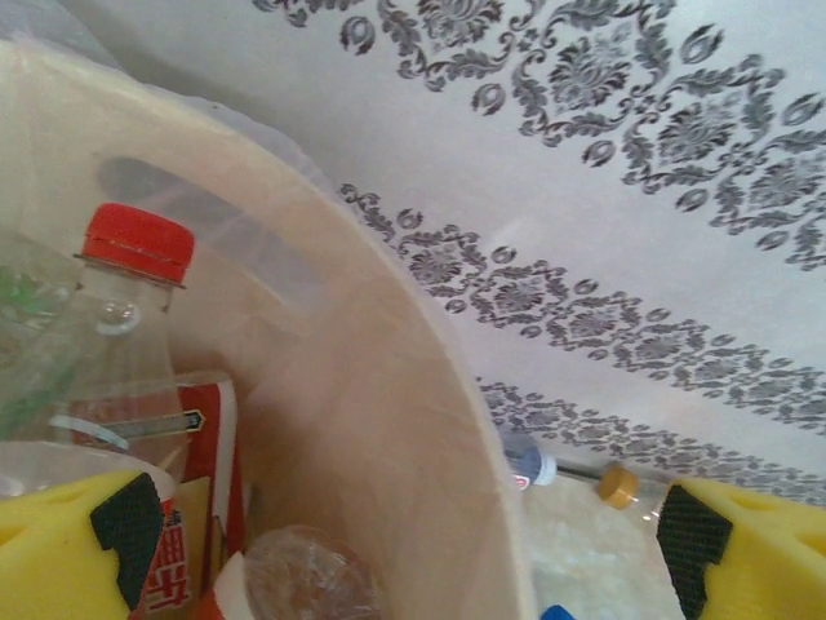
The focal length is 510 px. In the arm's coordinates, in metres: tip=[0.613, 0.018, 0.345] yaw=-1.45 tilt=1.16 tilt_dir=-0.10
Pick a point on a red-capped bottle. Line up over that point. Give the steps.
Red-capped bottle: pixel (93, 386)
Spot straight below the gripper: (286, 574)
Error right in the picture: about -0.071 m
Error up in the picture: about 0.053 m
Picture right, in the arm's axes = (cos(yaw), sin(yaw)) = (cos(-1.45), sin(-1.45)) = (0.121, -0.993)
Picture up, in the arm's axes = (-sin(yaw), cos(yaw)) = (0.993, 0.121)
Move = error right * picture right + error up * picture up = -0.071 * (0.121, -0.993) + 0.053 * (0.993, 0.121) = (0.044, 0.077) m
Target = tip + move = (0.613, 0.018) + (0.044, 0.077) = (0.657, 0.095) m
Distance to move = sqrt(0.044^2 + 0.077^2) = 0.089 m
Lined up to begin with (within 0.02 m)? 0.089 >= 0.02, so no
